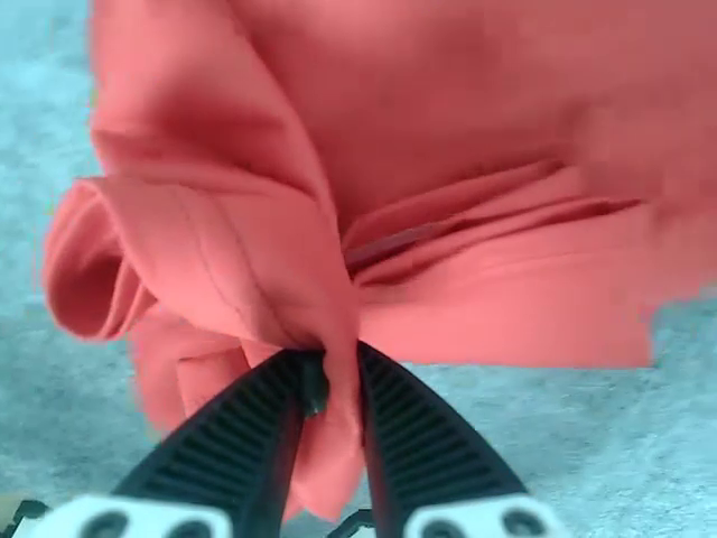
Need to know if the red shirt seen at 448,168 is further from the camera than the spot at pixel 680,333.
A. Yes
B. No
B

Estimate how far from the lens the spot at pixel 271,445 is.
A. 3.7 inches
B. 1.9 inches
A

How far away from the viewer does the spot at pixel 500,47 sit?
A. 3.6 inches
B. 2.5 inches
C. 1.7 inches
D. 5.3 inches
D

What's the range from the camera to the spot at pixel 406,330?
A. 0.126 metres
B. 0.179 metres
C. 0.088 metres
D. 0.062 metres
B

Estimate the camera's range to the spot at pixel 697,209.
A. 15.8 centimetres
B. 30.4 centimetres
A

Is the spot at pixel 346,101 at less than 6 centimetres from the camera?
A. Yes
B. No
B

